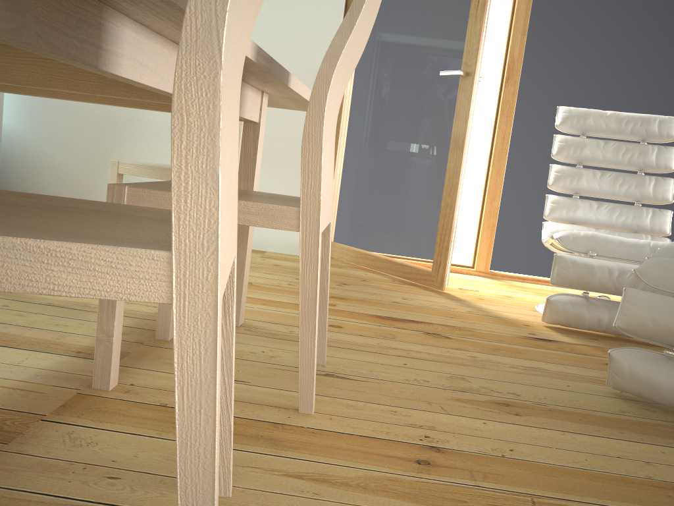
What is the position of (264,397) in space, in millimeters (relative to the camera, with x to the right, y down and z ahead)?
(-162, 364, 1310)

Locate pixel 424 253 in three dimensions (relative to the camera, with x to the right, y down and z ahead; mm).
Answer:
(424, 86, 2817)

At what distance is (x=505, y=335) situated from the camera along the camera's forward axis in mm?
2124

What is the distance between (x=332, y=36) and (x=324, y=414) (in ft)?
7.83

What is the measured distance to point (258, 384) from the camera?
138cm

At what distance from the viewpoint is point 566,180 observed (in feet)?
9.27

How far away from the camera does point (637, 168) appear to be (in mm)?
2827

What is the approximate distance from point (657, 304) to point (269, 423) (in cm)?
106

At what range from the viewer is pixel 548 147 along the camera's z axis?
3.28 meters

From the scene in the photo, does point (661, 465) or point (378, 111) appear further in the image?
point (378, 111)

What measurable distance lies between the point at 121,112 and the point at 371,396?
2527mm

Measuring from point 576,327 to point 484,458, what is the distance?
1.30 meters

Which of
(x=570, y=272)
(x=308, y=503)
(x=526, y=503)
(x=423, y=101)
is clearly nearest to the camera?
(x=308, y=503)

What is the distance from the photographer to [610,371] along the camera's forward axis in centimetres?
162

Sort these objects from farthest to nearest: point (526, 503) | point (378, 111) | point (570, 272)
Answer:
point (378, 111)
point (570, 272)
point (526, 503)

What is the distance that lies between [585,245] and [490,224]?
105cm

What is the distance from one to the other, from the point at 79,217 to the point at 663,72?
3387 millimetres

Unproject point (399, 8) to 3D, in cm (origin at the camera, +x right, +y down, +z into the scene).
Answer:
(32, -115, 296)

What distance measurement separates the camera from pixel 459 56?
8.80 ft

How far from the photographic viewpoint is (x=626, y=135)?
9.42 ft

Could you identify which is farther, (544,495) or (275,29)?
(275,29)

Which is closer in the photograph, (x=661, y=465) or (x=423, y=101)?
(x=661, y=465)

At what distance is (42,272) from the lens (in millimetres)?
519
